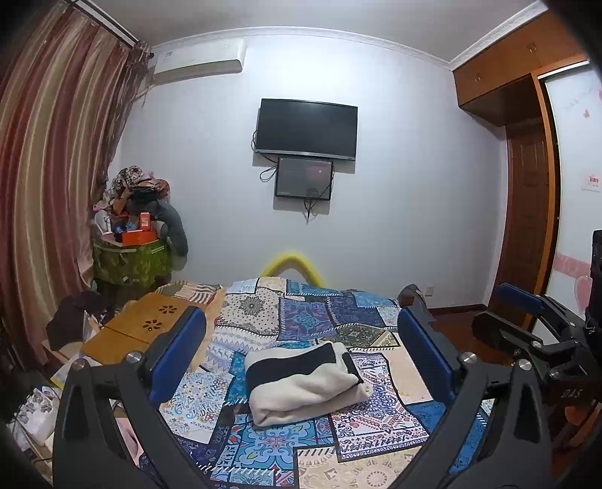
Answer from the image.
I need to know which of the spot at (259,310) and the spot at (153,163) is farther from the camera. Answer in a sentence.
The spot at (153,163) is deeper.
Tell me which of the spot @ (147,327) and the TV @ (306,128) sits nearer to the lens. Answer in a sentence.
The spot @ (147,327) is closest.
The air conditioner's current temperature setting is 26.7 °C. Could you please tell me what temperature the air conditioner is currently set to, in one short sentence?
The air conditioner is set to 26.7 °C.
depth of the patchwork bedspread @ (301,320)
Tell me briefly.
About 0.81 meters.
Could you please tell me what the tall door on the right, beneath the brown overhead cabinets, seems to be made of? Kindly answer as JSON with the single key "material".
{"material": "wood"}
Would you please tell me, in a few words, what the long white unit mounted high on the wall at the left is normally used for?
Cooling or heating the room
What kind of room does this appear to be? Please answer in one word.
Bedroom
